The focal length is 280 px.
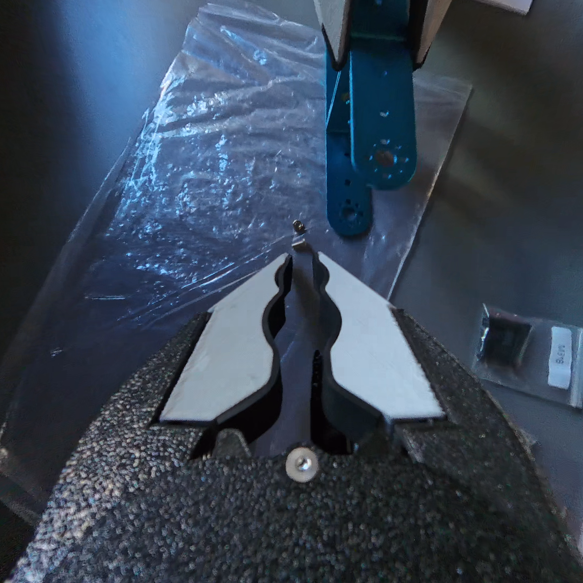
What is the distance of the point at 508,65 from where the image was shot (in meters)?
0.164

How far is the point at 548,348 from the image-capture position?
0.467 ft

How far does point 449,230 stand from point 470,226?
0.013m

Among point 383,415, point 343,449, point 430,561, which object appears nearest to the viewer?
point 430,561

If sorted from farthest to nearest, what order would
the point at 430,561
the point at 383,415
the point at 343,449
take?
the point at 343,449
the point at 383,415
the point at 430,561

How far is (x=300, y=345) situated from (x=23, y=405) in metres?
0.147

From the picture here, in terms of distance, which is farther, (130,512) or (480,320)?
(480,320)

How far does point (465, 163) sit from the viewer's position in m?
0.159

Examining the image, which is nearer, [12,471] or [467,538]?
[467,538]

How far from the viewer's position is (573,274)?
0.147m

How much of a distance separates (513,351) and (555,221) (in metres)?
0.079

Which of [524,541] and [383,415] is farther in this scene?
[383,415]

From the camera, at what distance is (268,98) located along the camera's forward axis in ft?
0.558

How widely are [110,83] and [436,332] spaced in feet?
0.798

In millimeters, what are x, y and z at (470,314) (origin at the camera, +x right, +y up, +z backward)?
(98, -12, -148)

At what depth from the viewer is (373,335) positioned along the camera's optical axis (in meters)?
0.084

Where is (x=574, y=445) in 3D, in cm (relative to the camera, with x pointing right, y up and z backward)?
(14.4, -7.8, -13.7)

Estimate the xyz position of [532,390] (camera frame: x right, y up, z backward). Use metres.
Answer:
(0.126, -0.051, -0.141)

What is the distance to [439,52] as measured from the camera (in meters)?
0.167

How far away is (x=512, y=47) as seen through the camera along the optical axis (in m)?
0.165

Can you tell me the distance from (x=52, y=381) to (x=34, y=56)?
0.651 ft

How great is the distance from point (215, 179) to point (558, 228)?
199 mm

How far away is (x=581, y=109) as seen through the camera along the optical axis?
0.158 m
